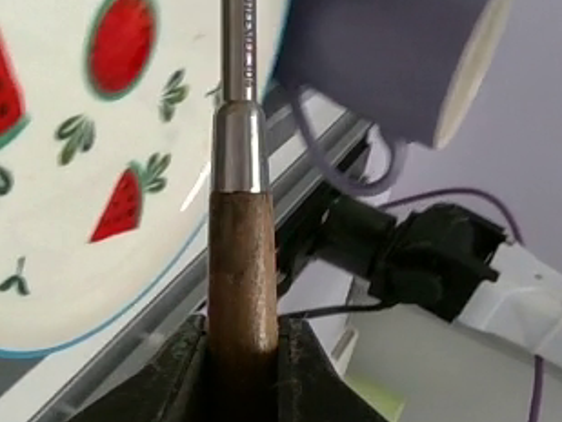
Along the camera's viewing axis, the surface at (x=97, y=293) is 29.1 centimeters out.
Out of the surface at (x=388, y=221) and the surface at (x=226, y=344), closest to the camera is the surface at (x=226, y=344).
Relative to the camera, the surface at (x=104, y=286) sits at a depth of 29.5 centimeters.
